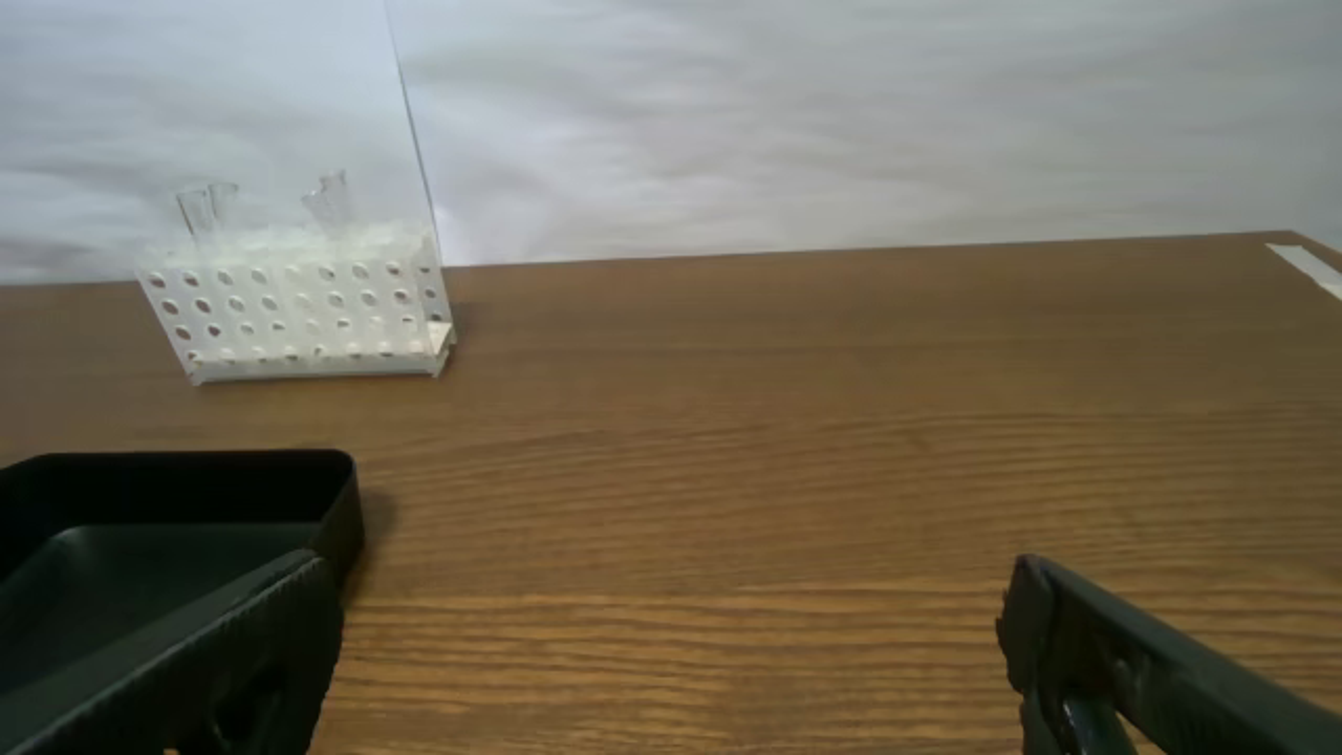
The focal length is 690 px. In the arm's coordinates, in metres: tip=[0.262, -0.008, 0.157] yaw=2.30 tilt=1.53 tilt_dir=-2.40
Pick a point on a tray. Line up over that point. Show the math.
Tray: pixel (145, 514)
Going straight down, the gripper lands: below the image
Offset right in the image ~ -0.288 m
Offset up in the image ~ 0.196 m
Image right, in the arm's axes = (cos(yaw), sin(yaw)) = (cos(2.30), sin(2.30)) = (-0.666, 0.746)
Image up, in the arm's axes = (-sin(yaw), cos(yaw)) = (-0.746, -0.666)
Move = offset right * image right + offset up * image up = -0.288 * (-0.666, 0.746) + 0.196 * (-0.746, -0.666) = (0.046, -0.345) m
New position = tip + move = (0.262, -0.008) + (0.046, -0.345) = (0.308, -0.353) m
Distance to move = sqrt(0.046**2 + (-0.345)**2) = 0.348 m
Lined up before the move (within 0.02 m)? 0.348 >= 0.02, so no
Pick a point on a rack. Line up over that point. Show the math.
Rack: pixel (294, 305)
Going straight down, the gripper lands: below the image
Offset right in the image ~ -0.257 m
Offset up in the image ~ 0.335 m
Image right, in the arm's axes = (cos(yaw), sin(yaw)) = (cos(2.30), sin(2.30)) = (-0.666, 0.746)
Image up, in the arm's axes = (-sin(yaw), cos(yaw)) = (-0.746, -0.666)
Move = offset right * image right + offset up * image up = -0.257 * (-0.666, 0.746) + 0.335 * (-0.746, -0.666) = (-0.079, -0.415) m
New position = tip + move = (0.262, -0.008) + (-0.079, -0.415) = (0.183, -0.423) m
Distance to move = sqrt((-0.079)**2 + (-0.415)**2) = 0.422 m
Lined up before the move (within 0.02 m)? 0.422 >= 0.02, so no
